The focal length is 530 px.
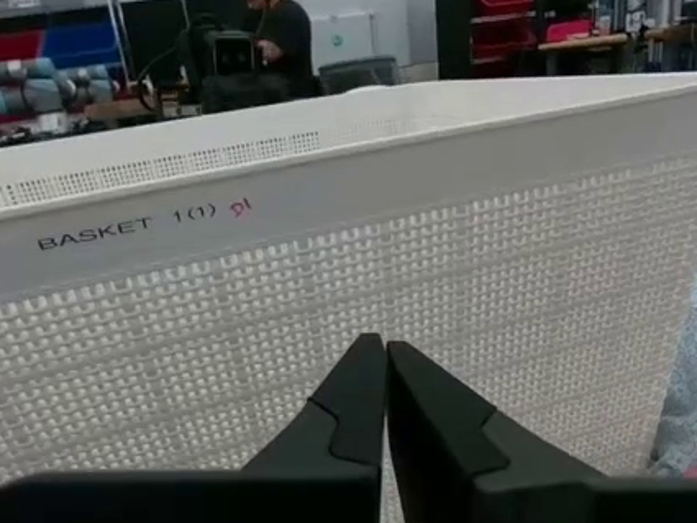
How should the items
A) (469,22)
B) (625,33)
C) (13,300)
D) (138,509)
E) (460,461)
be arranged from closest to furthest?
(138,509), (460,461), (13,300), (625,33), (469,22)

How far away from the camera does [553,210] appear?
0.181 m

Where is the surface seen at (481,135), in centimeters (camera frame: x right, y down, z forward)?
(4.0, -3.8, 16.3)

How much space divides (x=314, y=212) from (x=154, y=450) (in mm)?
93

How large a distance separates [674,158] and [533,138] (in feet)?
0.189

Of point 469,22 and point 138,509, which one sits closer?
point 138,509

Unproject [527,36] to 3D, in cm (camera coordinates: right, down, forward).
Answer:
(158.6, -199.6, 478.6)

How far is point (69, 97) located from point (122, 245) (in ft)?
9.453

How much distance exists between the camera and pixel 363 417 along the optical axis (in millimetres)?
71

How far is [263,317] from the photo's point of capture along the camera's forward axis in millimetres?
166

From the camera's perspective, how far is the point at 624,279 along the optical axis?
0.200 m

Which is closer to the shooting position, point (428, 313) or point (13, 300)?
point (13, 300)

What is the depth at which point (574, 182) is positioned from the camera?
17.9cm

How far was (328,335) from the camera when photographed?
0.176m

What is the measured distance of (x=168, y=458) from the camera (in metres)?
0.173

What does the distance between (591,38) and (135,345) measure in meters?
4.178

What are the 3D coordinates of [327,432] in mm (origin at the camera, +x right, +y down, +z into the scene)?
(-3, 21, 66)

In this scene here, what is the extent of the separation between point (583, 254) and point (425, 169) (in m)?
0.070

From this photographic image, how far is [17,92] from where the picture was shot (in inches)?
92.22

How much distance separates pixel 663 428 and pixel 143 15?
13.782 feet

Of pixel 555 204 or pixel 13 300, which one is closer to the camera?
pixel 13 300

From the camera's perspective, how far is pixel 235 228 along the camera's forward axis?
153 millimetres

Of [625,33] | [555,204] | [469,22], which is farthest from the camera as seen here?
[469,22]
